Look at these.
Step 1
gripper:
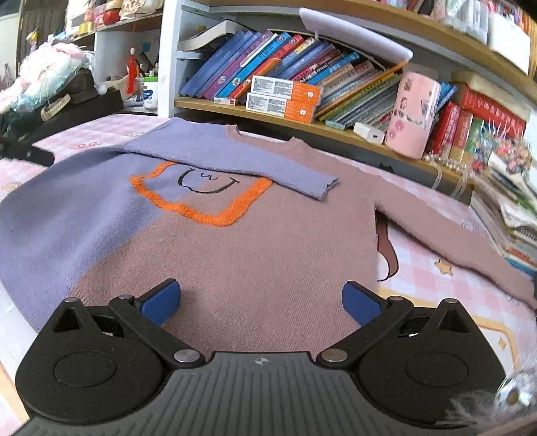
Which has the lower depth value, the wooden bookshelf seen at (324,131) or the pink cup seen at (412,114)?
the pink cup
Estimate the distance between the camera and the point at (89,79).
approx. 0.484 m
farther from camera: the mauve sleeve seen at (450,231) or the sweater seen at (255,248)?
the mauve sleeve
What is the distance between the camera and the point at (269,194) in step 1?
approx. 0.265 m
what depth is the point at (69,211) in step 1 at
approx. 0.186 m
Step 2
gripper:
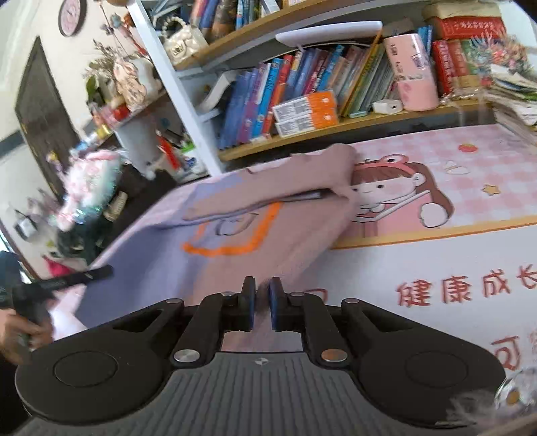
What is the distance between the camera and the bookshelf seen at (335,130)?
approx. 0.514 m
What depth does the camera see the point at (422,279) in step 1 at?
approx. 0.194 m
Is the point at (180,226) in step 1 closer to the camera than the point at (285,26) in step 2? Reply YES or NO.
YES
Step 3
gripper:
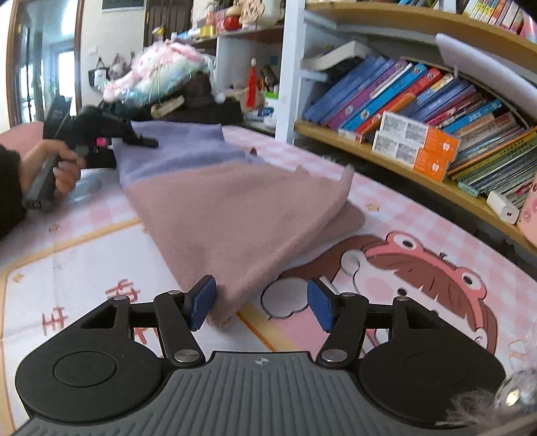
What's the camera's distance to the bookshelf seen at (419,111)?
approx. 0.359 m
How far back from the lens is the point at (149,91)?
approx. 0.557 m
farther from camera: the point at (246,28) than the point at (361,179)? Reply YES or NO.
YES
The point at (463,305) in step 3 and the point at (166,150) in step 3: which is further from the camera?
the point at (166,150) in step 3
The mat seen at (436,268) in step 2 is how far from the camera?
approx. 0.168 m
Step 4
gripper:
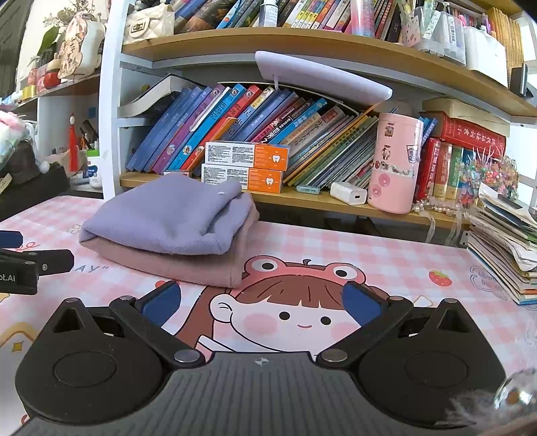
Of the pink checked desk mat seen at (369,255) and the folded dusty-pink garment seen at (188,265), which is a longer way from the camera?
the pink checked desk mat
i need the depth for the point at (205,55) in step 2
approx. 0.512 m
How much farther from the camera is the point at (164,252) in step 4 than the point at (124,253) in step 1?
0.056 m
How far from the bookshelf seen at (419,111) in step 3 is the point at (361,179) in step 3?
approx. 0.187 m
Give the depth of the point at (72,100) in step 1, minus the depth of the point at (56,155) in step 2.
-1.057 m
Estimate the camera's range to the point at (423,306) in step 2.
approx. 0.149 m
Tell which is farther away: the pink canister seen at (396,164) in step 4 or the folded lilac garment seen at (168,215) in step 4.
the pink canister
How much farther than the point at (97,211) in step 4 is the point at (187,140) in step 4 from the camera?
approx. 0.225 m
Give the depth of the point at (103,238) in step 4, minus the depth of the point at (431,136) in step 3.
-0.072 m
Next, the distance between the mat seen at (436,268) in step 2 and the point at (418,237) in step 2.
approx. 0.045 m
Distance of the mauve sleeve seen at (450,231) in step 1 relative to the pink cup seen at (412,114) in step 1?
approx. 0.235 m
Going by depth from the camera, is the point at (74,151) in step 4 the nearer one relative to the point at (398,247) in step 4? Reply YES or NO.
NO
